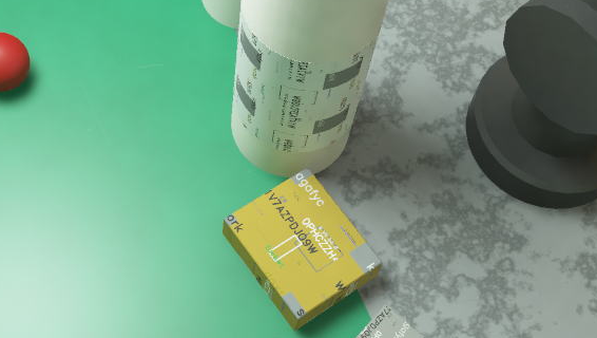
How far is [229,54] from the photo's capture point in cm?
81.2

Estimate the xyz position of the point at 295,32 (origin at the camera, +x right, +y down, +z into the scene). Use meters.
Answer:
(-0.002, -0.078, 0.606)

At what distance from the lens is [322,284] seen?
0.71m

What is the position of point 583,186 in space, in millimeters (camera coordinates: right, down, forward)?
(202, 12, 754)

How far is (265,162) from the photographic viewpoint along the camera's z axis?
75.8cm

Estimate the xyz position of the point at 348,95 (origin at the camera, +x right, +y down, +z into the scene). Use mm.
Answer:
(32, -47, 686)

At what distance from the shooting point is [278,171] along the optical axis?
76.4cm

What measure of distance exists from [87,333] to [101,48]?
0.22 m

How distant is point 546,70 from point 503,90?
110mm

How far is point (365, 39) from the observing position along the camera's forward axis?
2.067 feet

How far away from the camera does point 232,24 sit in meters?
0.82

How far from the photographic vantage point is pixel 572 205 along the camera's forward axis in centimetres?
77.5

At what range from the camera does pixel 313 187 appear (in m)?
0.74

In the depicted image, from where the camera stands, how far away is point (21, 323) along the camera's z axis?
2.305 feet
